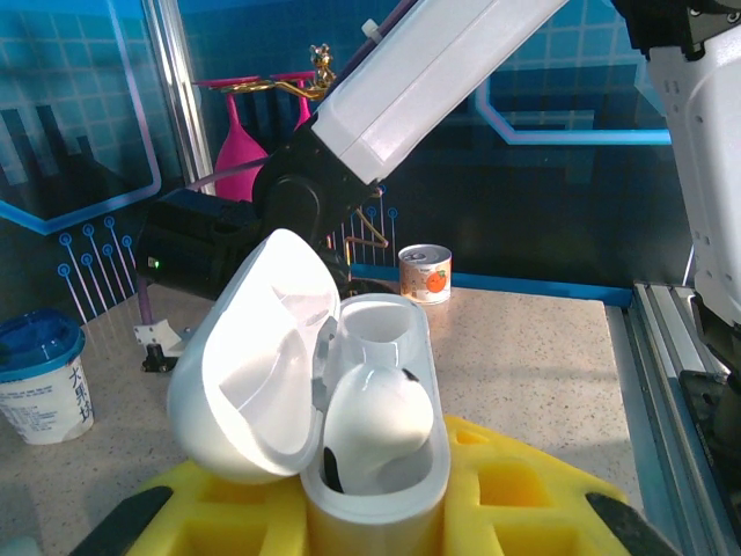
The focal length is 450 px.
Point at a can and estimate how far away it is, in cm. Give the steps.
Position in the image: (424, 273)
Edges: (425, 244), (425, 304)
Apparent size = 304 - 244 = 60 px
Actual size ~ 8.9 cm
Depth = focal length * actual size / apparent size = 450 * 8.9 / 60 = 66.8 cm
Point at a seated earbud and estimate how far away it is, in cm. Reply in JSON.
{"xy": [376, 411], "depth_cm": 6.0}
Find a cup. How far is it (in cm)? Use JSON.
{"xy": [41, 371], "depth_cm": 39.0}
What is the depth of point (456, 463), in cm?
6.7
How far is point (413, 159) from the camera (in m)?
0.685
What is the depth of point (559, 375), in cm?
47.9
